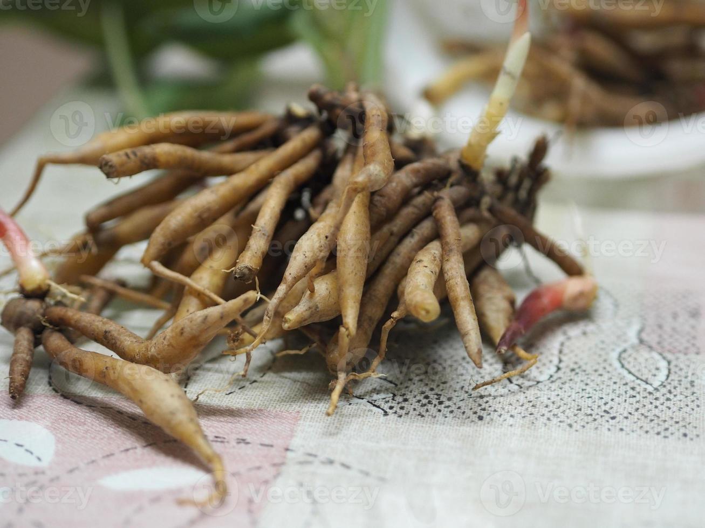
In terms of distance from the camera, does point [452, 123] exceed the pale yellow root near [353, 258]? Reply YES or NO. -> YES
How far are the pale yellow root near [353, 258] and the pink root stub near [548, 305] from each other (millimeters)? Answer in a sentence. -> The straight-line distance between the pale yellow root near [353, 258] and the pink root stub near [548, 305] is 76mm.
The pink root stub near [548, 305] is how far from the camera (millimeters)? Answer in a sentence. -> The z-distance from the camera to the pink root stub near [548, 305] is 339mm.
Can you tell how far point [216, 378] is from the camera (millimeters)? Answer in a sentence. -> The estimated depth of point [216, 378] from the camera is 318mm.
